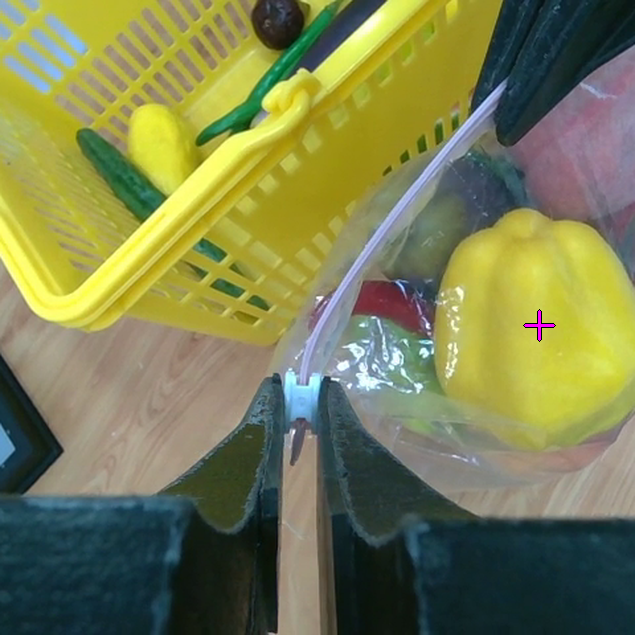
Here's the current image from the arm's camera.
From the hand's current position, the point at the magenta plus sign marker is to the right.
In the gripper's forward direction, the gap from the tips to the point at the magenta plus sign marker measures 4.2 cm.
